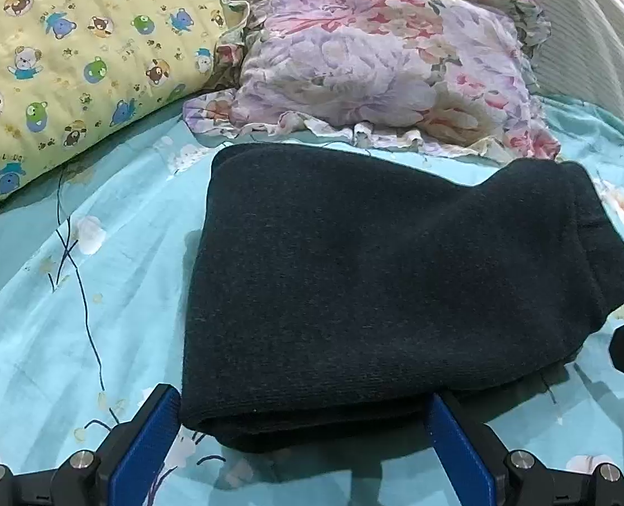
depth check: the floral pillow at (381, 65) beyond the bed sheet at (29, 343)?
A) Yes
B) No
A
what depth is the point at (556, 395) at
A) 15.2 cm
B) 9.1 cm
A
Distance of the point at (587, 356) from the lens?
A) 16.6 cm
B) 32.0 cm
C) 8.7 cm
A
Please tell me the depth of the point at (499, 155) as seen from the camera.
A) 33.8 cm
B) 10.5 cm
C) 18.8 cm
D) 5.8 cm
A
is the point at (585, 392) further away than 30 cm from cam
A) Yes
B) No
B
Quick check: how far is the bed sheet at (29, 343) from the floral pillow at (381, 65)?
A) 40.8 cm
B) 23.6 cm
A
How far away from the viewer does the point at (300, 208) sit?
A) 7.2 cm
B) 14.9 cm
B
